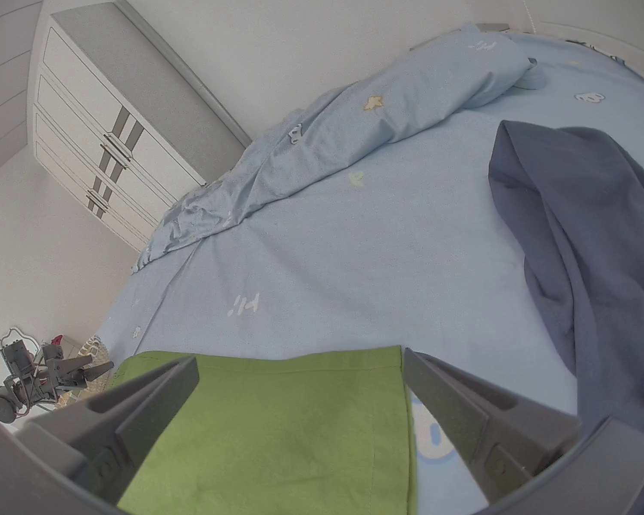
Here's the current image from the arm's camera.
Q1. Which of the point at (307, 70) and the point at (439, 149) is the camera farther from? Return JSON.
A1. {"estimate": "point at (307, 70)"}

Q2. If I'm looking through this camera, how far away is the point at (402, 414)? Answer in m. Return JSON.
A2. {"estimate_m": 0.113}

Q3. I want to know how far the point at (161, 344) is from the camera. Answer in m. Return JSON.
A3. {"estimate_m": 0.312}

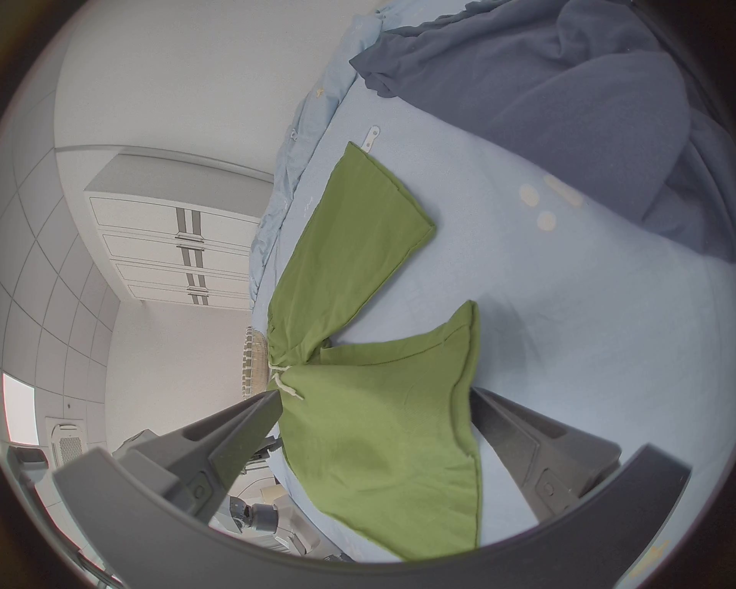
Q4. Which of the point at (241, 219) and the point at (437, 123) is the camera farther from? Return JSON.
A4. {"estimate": "point at (241, 219)"}

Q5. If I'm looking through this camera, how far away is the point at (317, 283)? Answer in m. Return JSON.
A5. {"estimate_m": 0.293}

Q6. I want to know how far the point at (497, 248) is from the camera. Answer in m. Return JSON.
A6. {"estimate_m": 0.100}

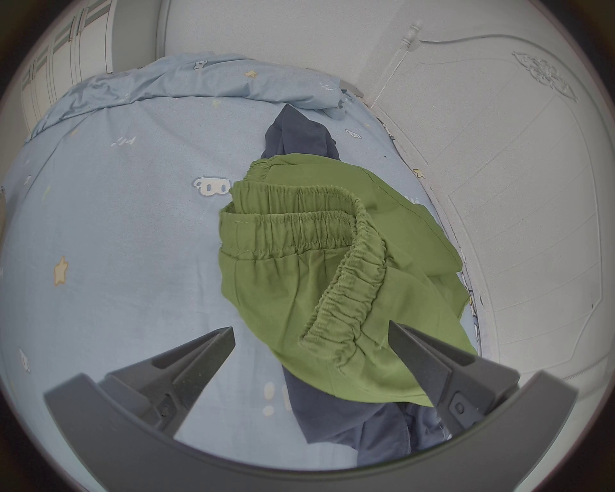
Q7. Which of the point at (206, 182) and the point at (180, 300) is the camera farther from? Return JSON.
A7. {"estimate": "point at (206, 182)"}

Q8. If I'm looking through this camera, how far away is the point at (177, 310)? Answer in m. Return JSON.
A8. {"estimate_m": 0.126}

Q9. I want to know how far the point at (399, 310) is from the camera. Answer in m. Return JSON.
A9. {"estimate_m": 0.096}

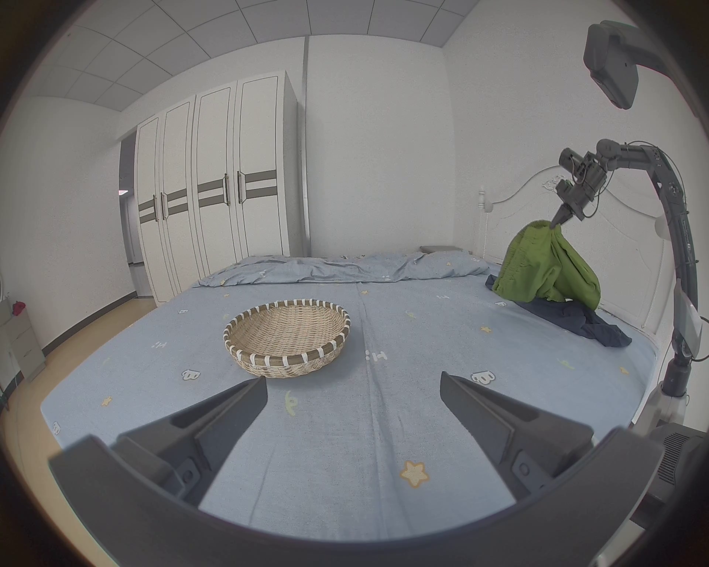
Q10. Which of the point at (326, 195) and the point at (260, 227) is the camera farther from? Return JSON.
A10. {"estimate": "point at (326, 195)"}

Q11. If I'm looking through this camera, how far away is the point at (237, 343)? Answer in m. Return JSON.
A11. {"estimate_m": 0.379}

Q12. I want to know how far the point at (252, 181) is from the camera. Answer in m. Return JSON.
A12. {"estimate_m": 1.174}

